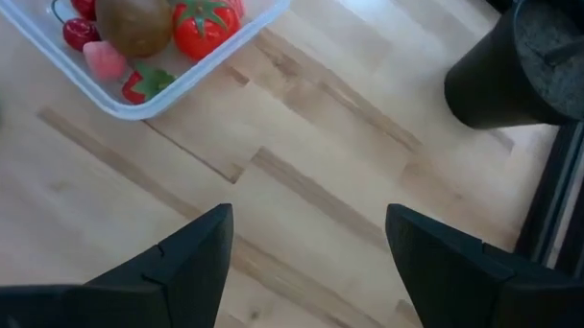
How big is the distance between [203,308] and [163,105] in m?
0.156

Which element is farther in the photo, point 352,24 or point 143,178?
point 352,24

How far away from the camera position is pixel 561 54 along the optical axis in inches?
10.24

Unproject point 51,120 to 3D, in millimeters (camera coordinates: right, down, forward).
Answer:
(-186, -34, 238)

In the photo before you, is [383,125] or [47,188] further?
[383,125]

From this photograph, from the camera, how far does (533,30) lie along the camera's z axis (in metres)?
0.272

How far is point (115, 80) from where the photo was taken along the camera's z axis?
0.814 feet

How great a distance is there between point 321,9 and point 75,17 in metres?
0.221

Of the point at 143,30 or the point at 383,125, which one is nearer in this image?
the point at 143,30

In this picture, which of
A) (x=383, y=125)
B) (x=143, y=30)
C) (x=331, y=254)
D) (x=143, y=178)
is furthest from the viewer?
(x=383, y=125)

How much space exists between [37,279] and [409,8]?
425 mm

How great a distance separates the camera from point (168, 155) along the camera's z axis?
256 mm

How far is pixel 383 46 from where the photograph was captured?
33.0cm

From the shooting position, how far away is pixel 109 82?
25.1cm

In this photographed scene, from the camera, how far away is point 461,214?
0.320 m

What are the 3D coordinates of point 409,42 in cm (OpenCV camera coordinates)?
(12.8, -13.2, 34.0)

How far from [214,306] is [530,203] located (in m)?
0.387

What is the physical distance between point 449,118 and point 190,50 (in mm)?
268

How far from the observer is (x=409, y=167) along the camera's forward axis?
0.313 meters

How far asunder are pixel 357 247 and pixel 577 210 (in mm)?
273

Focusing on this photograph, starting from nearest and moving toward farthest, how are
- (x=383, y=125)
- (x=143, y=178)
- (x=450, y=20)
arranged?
(x=143, y=178), (x=383, y=125), (x=450, y=20)

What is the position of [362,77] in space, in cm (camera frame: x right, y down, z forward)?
(7.1, -8.8, 31.7)

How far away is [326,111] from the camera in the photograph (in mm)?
300
